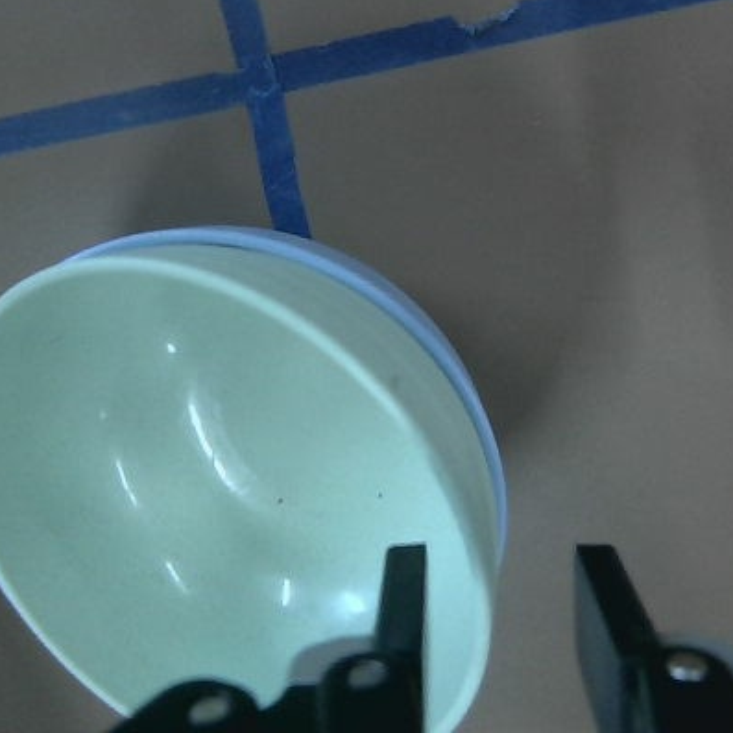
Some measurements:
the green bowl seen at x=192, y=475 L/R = left
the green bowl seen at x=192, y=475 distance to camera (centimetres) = 24.6
